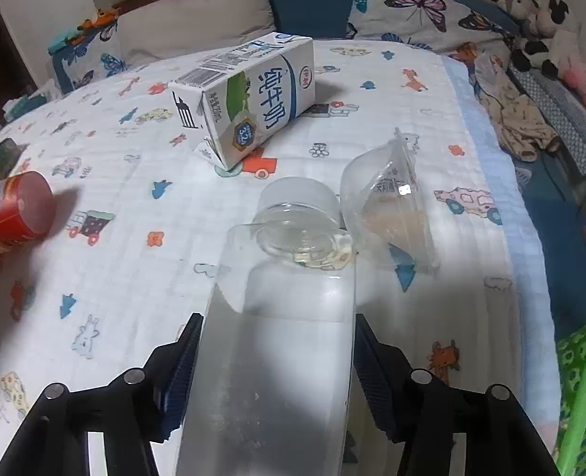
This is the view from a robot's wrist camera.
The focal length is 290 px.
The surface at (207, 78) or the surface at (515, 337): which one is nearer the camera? Between the surface at (207, 78) and the surface at (515, 337), the lens is nearest to the surface at (515, 337).
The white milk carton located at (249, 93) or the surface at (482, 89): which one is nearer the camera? Between the white milk carton located at (249, 93) and the surface at (482, 89), the lens is nearest to the white milk carton located at (249, 93).
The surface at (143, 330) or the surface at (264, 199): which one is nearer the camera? Between the surface at (143, 330) and the surface at (264, 199), the lens is nearest to the surface at (143, 330).
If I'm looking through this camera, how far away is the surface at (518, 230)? The camera's distance to the surface at (518, 230) comes out to 145 mm.
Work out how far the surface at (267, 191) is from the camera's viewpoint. The surface at (267, 191) lies at roughly 175 mm from the camera.
